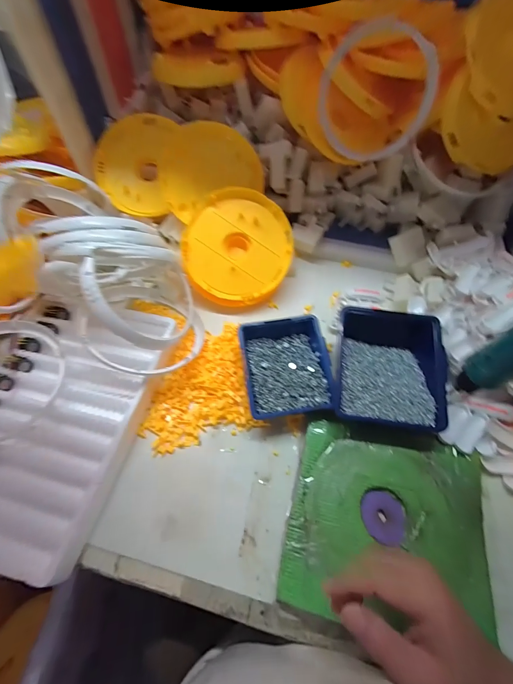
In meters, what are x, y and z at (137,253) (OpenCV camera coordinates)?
(-0.162, -0.120, 0.410)

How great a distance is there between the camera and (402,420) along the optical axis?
394 millimetres

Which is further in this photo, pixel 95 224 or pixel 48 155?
pixel 48 155

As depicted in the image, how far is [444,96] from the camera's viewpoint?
19.09 inches

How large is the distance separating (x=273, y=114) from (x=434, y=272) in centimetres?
42.7

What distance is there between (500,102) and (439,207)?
0.162 meters

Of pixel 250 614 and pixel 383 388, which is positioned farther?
pixel 383 388

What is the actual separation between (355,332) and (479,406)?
0.230m

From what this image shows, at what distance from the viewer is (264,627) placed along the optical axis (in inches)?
12.75

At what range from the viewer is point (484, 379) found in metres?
0.248

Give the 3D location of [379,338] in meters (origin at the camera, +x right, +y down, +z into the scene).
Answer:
(0.225, -0.006, 0.548)

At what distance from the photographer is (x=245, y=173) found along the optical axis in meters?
0.553

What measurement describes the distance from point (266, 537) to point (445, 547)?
207 mm

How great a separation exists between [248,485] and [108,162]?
2.026ft

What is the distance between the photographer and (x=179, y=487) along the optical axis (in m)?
0.394

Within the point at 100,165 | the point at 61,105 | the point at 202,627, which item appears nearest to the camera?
the point at 202,627

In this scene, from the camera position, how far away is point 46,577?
30.3 cm

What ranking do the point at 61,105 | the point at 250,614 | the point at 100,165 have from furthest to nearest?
the point at 100,165
the point at 61,105
the point at 250,614

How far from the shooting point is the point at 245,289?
52.1cm

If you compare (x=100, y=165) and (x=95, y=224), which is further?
(x=100, y=165)

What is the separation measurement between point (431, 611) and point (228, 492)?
0.236 meters

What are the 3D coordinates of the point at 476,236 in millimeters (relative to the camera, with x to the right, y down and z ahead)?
(383, -183, 522)

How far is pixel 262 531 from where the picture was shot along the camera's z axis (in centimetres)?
36.5
